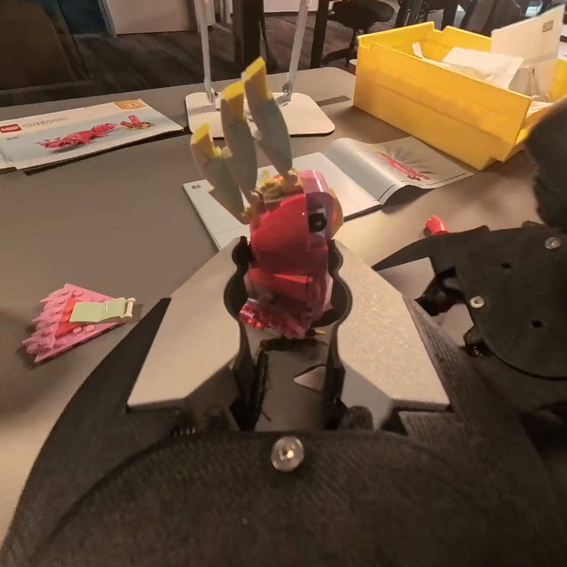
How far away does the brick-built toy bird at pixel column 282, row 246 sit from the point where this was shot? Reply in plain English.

The camera sees the brick-built toy bird at pixel column 282, row 246 at a depth of 118 millimeters.

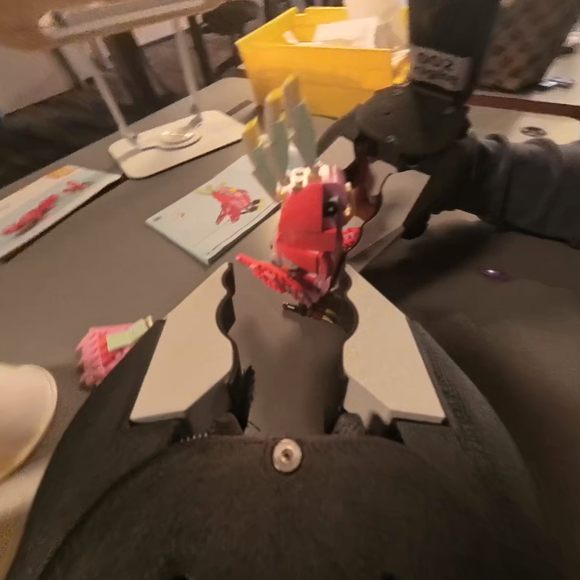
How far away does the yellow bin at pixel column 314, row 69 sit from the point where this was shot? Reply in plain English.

The camera sees the yellow bin at pixel column 314, row 69 at a depth of 410 millimeters.

